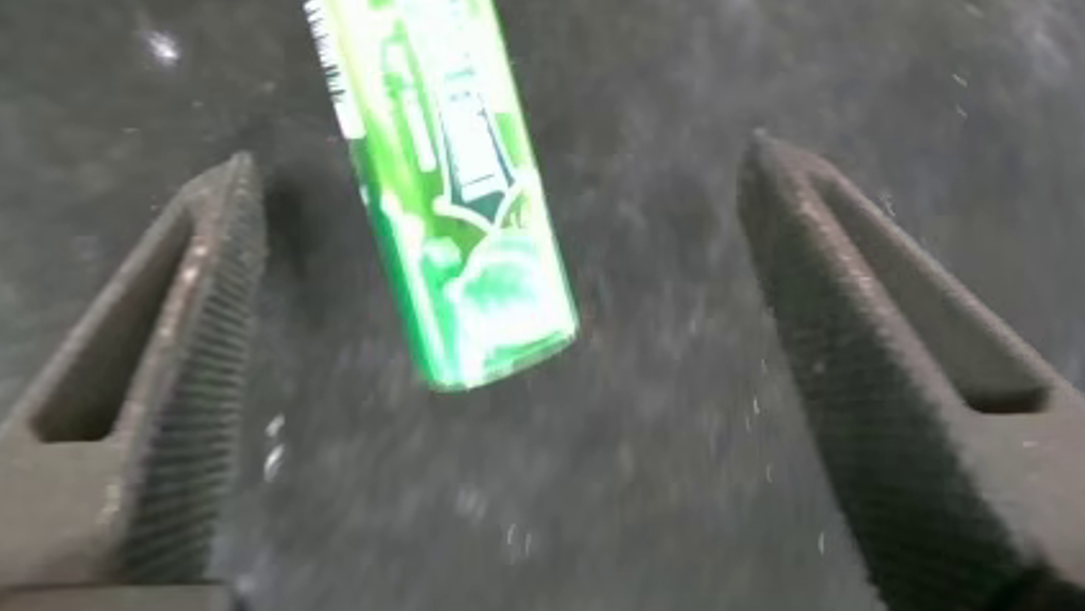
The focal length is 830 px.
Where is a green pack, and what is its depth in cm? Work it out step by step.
Pixel: (427, 129)
Edges: (356, 160), (521, 114)
Span in pixels = √((521 − 356)² + (160 − 114)²) = 171 px
True span ≈ 2.9 cm
Depth = focal length × true span ÷ span in pixels = 830 × 2.9 ÷ 171 = 14.1 cm
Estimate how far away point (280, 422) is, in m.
0.150
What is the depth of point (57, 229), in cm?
13.3
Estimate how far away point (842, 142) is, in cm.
19.4
